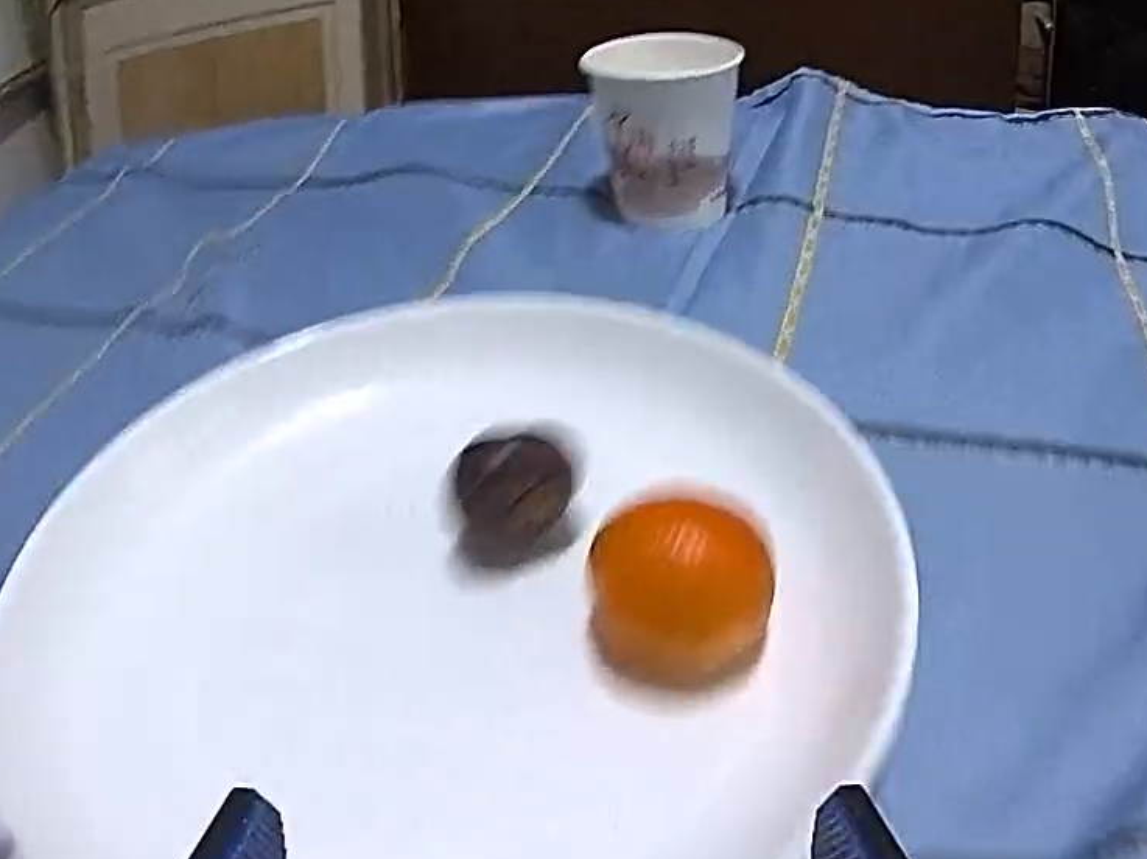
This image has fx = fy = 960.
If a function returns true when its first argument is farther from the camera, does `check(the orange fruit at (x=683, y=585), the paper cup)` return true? No
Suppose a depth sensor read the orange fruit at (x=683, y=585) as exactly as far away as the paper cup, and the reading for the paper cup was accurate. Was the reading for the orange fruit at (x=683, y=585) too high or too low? Too high
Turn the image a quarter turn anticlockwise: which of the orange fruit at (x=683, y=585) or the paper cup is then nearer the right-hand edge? The orange fruit
